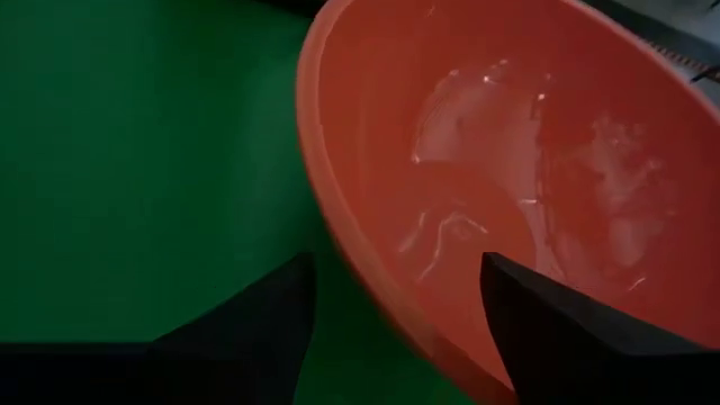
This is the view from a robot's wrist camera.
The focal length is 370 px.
What is the projected distance from the fingertips to the orange bowl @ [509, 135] along the approach direction?

Approximately 0.118 m.

How far across, left or right, is the orange bowl from the jaws?

0.075 m right.

How much do I need to move up or down, in my own frame, to center the gripper on the orange bowl?

0.018 m up.

